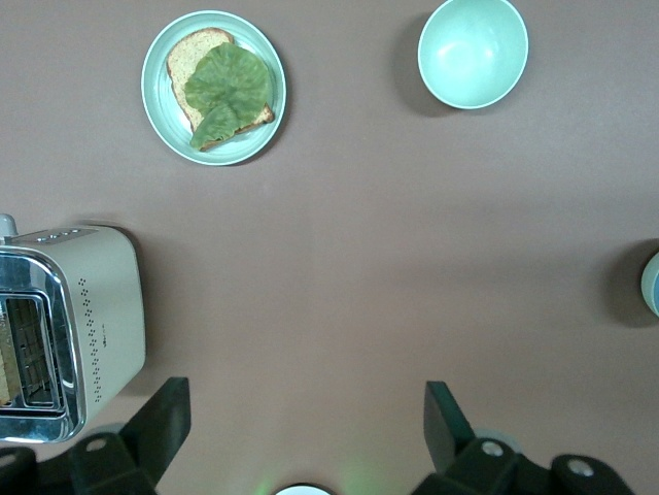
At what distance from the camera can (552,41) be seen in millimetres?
534

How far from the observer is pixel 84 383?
1.600 ft

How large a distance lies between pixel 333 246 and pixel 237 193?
0.16 meters

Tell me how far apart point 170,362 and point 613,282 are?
28.05 inches

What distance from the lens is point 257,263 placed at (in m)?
0.62

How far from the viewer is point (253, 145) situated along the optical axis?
0.57 meters

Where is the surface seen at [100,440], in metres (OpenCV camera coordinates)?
(-0.062, 0.050, 0.105)

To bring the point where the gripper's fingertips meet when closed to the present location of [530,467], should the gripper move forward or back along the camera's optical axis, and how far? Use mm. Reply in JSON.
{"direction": "back", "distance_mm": 59}

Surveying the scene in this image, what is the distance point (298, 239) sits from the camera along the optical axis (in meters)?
0.61

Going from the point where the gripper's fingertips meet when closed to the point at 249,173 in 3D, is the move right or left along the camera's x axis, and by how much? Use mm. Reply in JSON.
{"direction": "left", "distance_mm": 112}

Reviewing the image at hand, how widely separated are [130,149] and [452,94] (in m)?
0.47

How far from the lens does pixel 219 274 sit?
625mm

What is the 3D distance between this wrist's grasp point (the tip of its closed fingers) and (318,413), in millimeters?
547

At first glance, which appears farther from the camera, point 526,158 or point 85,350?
point 526,158

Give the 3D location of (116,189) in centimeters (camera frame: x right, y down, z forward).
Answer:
(-32.7, -9.5, 60.0)

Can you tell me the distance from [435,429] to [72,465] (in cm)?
10.6

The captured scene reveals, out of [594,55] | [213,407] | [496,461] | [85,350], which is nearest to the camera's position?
[496,461]

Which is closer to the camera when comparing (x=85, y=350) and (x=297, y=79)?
(x=85, y=350)

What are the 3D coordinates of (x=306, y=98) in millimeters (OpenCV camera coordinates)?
(-37, -216, 562)

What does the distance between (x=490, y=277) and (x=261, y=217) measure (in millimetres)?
361

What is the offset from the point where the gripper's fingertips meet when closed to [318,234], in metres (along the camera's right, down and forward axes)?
(-0.011, -0.088, 0.439)

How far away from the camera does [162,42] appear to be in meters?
0.54

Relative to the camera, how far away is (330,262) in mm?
612

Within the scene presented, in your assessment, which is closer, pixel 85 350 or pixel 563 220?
pixel 85 350

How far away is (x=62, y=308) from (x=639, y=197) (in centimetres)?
77.9

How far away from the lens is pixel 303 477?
2.297 ft

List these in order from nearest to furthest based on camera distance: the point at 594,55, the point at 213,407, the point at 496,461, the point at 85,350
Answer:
1. the point at 496,461
2. the point at 85,350
3. the point at 594,55
4. the point at 213,407
